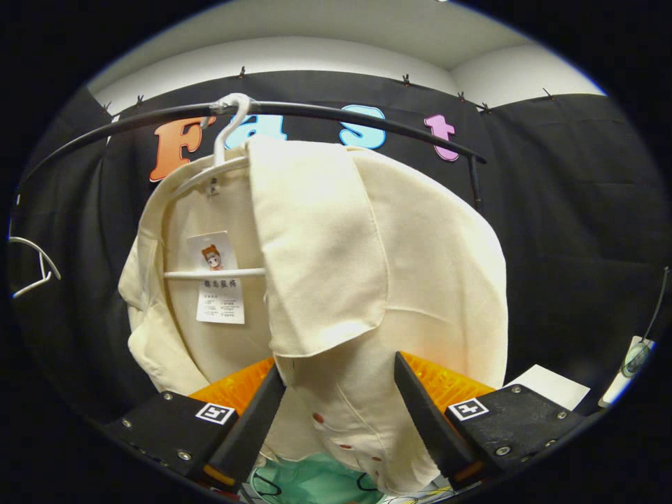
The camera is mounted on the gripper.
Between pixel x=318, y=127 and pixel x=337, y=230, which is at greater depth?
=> It would be pixel x=318, y=127.
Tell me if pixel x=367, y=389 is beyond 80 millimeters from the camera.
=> yes
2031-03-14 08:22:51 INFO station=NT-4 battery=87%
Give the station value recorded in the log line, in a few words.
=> NT-4
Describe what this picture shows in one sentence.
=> A two-fingered gripper reaches toward a cream-colored garment on a white hanger, which hangs from a black rail in front of black curtains with colorful letters on them.
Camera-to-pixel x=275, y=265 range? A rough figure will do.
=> It's roughly 112 millimeters from the lens.
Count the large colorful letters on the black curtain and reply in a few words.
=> Four letters
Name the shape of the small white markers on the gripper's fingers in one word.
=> Square
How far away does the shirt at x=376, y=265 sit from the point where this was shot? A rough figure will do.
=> 131 millimeters, roughly.
